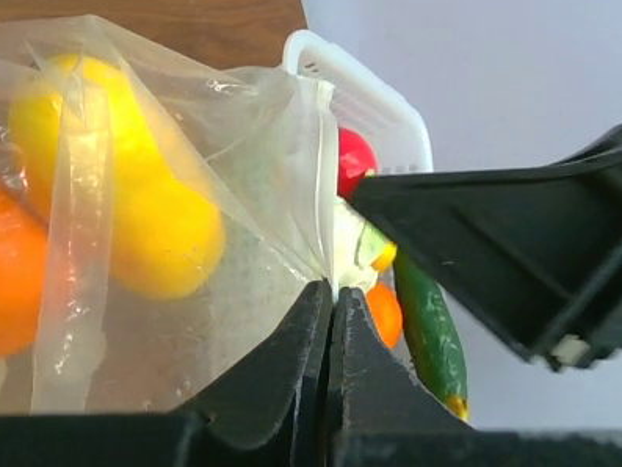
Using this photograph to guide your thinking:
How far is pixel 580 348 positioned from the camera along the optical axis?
0.196 m

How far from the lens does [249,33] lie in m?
0.551

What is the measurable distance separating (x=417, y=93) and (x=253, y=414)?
0.627m

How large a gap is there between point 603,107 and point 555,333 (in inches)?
18.45

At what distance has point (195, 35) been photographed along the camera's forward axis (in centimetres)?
48.5

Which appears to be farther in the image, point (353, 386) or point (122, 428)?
point (353, 386)

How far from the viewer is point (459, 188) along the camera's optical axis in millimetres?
200

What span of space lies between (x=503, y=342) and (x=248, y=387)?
130 mm

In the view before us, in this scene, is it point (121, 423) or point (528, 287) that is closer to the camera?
point (121, 423)

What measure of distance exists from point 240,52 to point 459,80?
24.5cm

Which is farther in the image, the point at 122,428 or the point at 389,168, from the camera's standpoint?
the point at 389,168

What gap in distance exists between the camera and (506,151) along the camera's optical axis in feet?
2.084

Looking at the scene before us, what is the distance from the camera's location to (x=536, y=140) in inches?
24.30

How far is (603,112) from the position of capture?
57.8 cm

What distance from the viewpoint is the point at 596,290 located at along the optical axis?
7.63 inches

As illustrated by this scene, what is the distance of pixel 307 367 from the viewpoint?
0.311 ft

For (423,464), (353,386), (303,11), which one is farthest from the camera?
(303,11)

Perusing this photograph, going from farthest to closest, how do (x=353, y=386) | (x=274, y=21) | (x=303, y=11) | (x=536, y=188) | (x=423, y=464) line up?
(x=303, y=11)
(x=274, y=21)
(x=536, y=188)
(x=353, y=386)
(x=423, y=464)

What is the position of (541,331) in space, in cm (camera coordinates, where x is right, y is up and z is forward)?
(7.4, -3.2, 19.3)

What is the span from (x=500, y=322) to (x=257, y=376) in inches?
5.04

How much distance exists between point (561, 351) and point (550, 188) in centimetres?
5.5

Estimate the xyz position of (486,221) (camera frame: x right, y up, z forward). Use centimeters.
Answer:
(5.8, 0.4, 19.8)

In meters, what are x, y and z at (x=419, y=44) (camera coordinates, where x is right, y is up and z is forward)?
(0.118, 0.207, 0.649)
